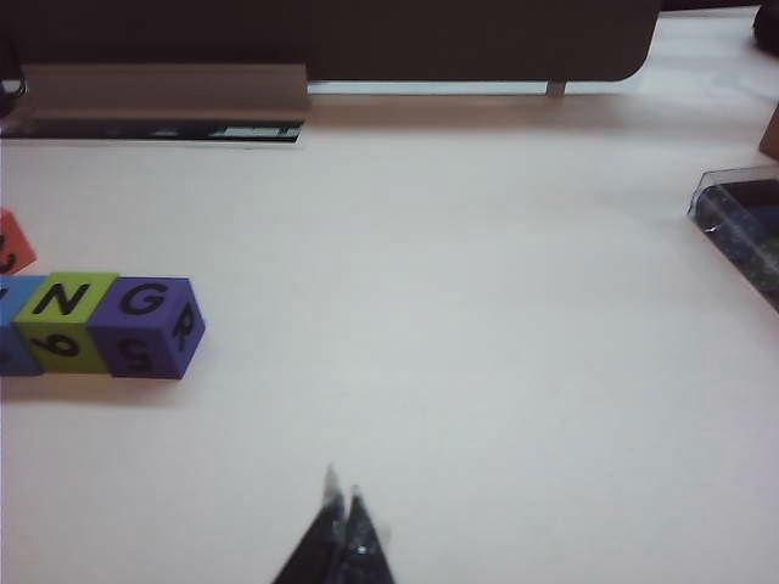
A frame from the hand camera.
The remaining forward travel before the fingers are even with the blue block at pixel column 17, row 361 is 0.230m.
The remaining forward travel before the fingers are even with the purple end block at pixel column 147, row 327 is 0.224m.
The lateral offset of the purple end block at pixel column 147, row 327 from the gripper fingertips is 0.154m left.
To line up with the blue block at pixel column 17, row 361, the gripper must shift left.
